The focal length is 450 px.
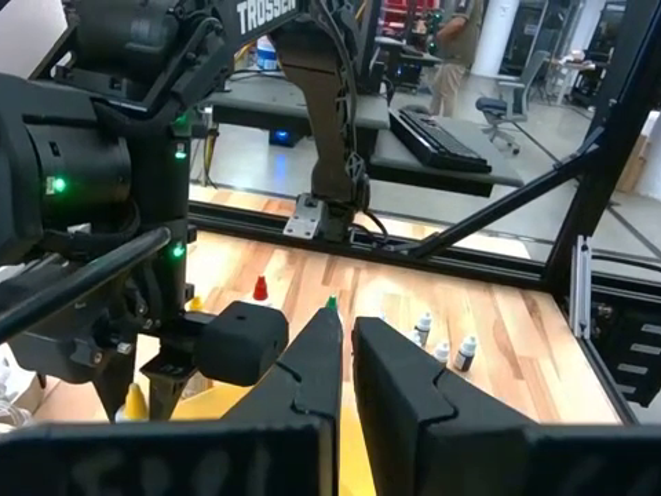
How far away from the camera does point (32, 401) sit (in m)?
0.395

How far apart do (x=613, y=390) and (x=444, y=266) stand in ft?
0.921

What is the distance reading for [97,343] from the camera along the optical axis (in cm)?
20.4

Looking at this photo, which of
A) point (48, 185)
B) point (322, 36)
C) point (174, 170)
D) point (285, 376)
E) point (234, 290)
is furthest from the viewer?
point (234, 290)

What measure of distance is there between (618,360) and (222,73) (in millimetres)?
791

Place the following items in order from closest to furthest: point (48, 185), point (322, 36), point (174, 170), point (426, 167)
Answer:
point (48, 185) < point (174, 170) < point (322, 36) < point (426, 167)

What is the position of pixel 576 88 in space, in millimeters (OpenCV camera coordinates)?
(2801, -1816, 5197)

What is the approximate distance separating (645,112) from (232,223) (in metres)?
0.609

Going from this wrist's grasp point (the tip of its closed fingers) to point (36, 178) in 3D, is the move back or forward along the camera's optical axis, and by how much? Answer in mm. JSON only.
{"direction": "forward", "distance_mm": 59}

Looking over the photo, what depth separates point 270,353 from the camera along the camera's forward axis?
261 mm

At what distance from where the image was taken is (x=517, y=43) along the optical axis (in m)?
4.870

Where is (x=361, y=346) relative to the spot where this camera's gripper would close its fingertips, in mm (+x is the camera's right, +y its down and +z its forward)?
(1, 0, -20)

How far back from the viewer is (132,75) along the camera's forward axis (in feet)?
0.733

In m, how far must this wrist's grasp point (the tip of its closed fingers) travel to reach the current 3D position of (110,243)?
0.157

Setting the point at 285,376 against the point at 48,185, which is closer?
the point at 285,376

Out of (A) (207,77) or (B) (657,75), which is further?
(B) (657,75)

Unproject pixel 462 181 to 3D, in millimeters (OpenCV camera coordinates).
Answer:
(297, -151, 1026)

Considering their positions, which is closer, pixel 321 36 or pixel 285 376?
pixel 285 376

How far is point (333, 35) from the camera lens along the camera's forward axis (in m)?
0.429

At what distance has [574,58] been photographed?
4943 mm

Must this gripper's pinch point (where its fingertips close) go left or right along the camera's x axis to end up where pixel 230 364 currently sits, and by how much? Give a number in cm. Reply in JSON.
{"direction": "left", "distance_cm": 6.1}

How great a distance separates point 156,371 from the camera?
0.263 metres

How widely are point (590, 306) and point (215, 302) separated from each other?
530 mm

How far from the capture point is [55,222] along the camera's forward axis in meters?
0.185

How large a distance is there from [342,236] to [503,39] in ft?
16.313

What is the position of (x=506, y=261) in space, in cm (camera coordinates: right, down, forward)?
(29.4, 2.2, 76.1)

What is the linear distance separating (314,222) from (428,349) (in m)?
0.302
